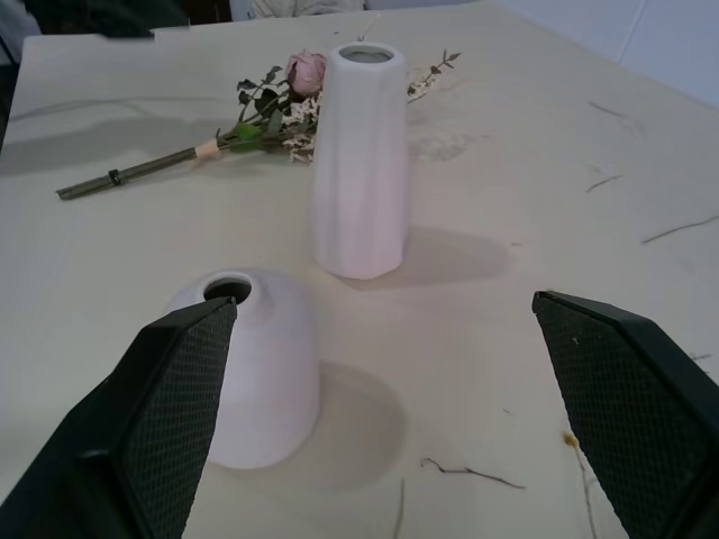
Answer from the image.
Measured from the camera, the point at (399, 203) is 11 inches away.
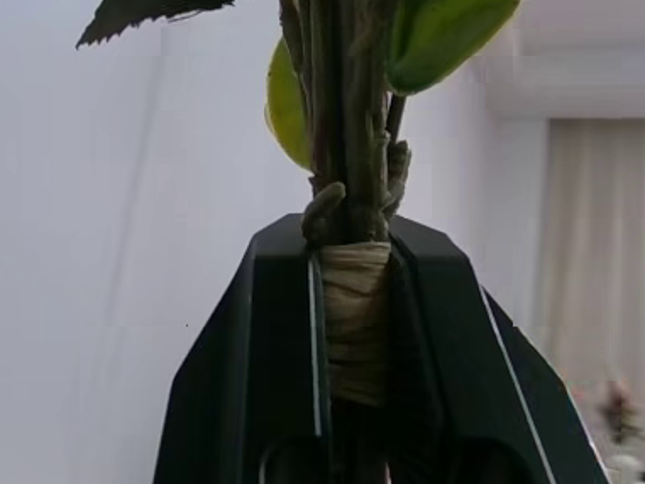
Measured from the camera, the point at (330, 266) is 3 inches away.
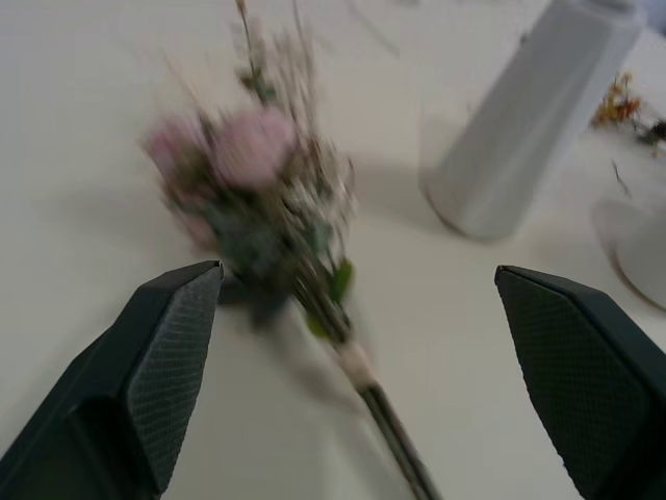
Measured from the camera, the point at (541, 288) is 3 inches away.
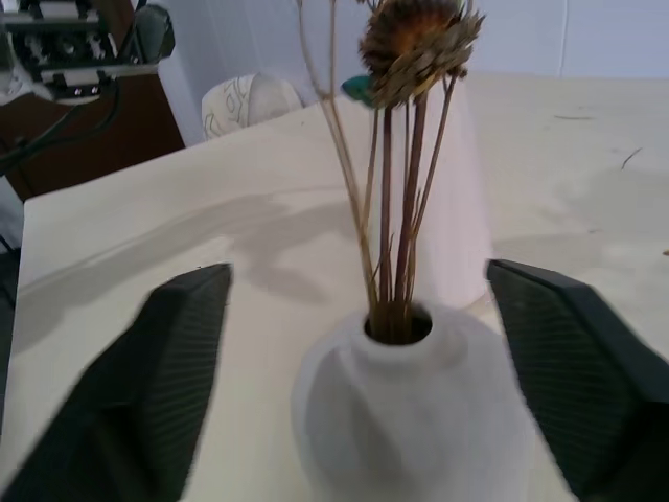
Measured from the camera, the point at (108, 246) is 17 inches away.
